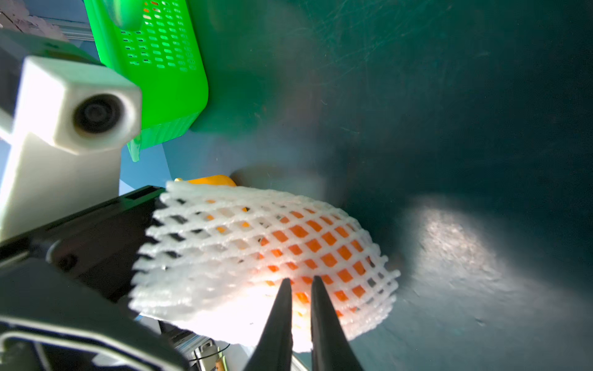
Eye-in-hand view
Question: How far am I from the green perforated basket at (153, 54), measured at the fingertips? Give it in cm. Tell me briefly.
Answer: approx 26.8 cm

